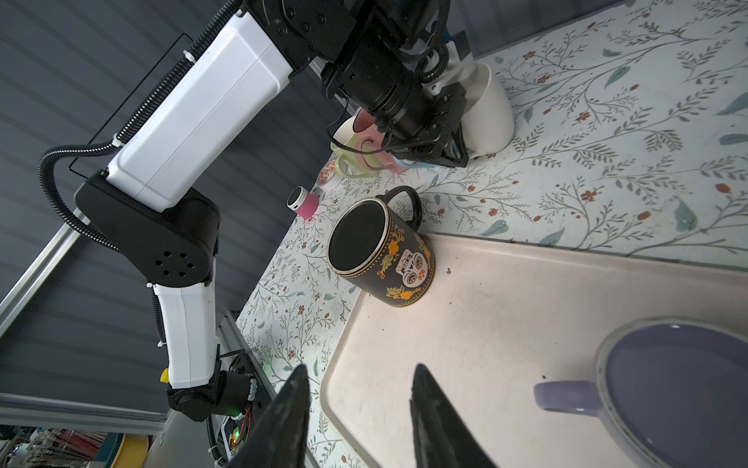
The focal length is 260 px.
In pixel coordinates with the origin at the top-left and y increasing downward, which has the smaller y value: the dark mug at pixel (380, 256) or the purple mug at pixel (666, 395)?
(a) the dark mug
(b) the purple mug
(a)
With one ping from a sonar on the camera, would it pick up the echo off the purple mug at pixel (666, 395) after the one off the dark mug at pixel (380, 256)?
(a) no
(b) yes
(a)
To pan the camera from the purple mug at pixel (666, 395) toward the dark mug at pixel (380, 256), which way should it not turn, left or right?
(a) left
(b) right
(b)
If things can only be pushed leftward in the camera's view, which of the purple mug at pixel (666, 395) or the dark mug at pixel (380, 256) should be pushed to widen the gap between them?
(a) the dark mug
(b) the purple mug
(a)
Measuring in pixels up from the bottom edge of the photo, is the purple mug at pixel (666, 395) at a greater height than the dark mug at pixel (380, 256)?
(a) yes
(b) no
(b)
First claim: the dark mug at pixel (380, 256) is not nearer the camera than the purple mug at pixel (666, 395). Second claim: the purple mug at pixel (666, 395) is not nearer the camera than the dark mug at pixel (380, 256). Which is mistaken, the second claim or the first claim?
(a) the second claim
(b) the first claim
(a)
